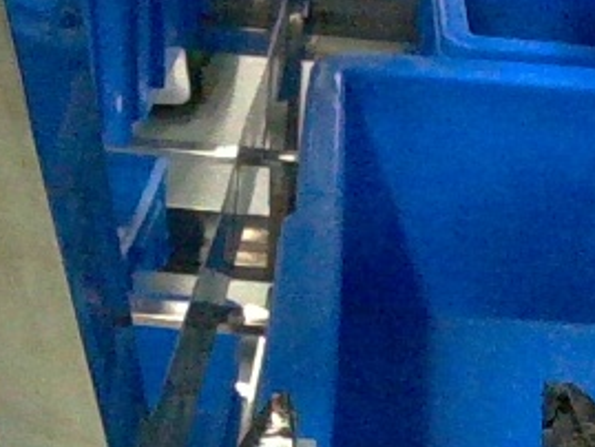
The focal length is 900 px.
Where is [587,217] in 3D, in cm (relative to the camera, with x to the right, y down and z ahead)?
(16.0, -0.3, 48.4)

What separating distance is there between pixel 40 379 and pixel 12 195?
6.7 centimetres

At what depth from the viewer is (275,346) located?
29.9cm

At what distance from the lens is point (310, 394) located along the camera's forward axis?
0.933 ft

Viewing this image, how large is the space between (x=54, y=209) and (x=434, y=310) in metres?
0.37

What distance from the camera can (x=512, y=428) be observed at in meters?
0.48

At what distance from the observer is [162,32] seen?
812 millimetres

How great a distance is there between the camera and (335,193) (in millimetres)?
362

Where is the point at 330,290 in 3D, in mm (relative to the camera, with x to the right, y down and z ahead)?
(12, 24, 318)

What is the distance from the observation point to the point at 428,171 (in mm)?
471

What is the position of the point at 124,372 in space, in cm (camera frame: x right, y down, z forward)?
(-5.2, 4.5, 27.1)

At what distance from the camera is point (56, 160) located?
0.637ft

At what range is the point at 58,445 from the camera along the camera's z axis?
10.39 inches

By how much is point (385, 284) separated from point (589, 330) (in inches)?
5.09

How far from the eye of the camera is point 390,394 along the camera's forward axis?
1.616 feet
